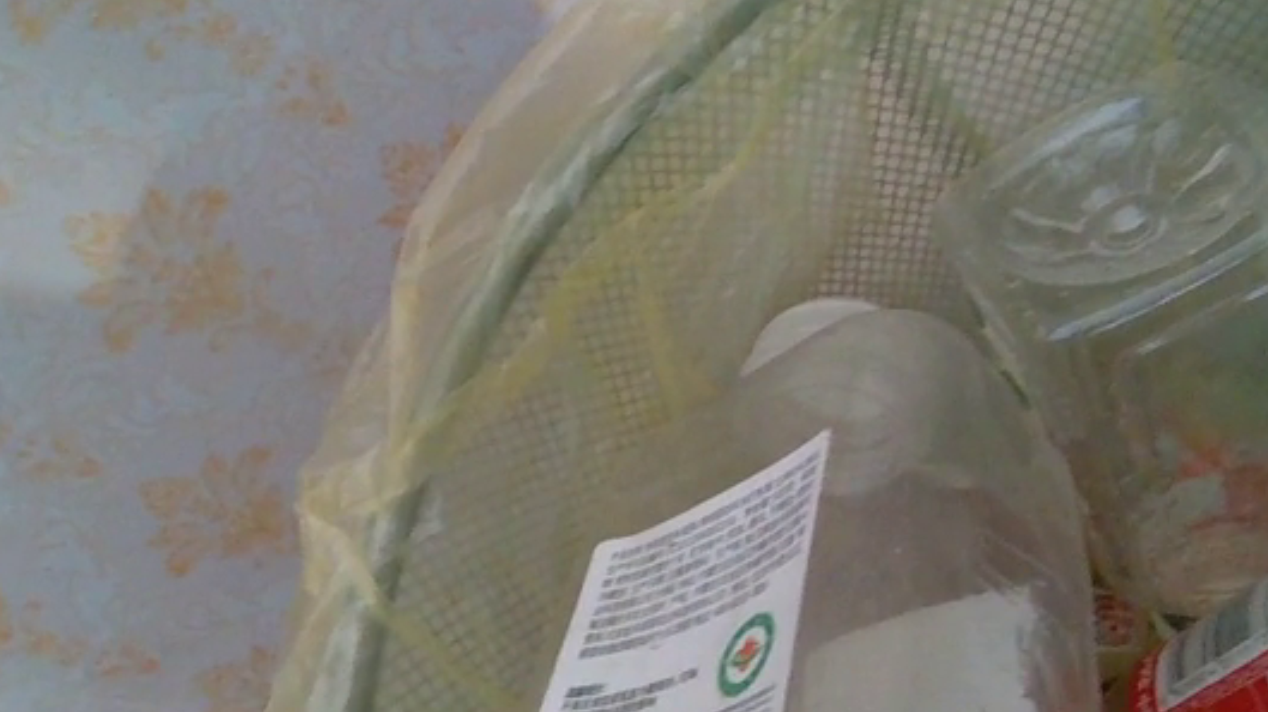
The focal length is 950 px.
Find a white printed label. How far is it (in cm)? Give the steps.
Pixel: (1247, 629)
Edge pixels: (1211, 617), (1243, 665)
Size in the image = sqrt((1243 - 1211)^2 + (665 - 617)^2) = 58 px
Actual size: about 1.1 cm
Depth = focal length * actual size / size in the image = 950 * 1.1 / 58 = 18.0 cm
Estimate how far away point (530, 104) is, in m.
0.172
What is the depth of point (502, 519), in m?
0.184
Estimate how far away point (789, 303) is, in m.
0.210
